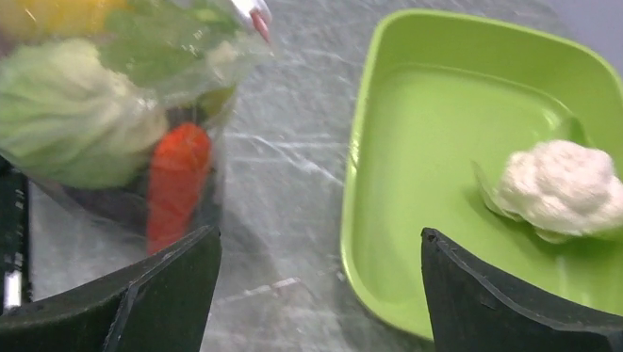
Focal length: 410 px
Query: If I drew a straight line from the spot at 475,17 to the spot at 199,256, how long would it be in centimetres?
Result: 44.4 cm.
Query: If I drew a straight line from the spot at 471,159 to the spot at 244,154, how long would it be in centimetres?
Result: 25.0 cm.
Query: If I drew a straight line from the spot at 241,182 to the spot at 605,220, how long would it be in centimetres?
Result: 33.8 cm.
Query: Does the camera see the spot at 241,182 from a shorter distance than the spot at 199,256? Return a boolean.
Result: False
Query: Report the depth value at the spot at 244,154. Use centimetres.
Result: 43.5 cm.
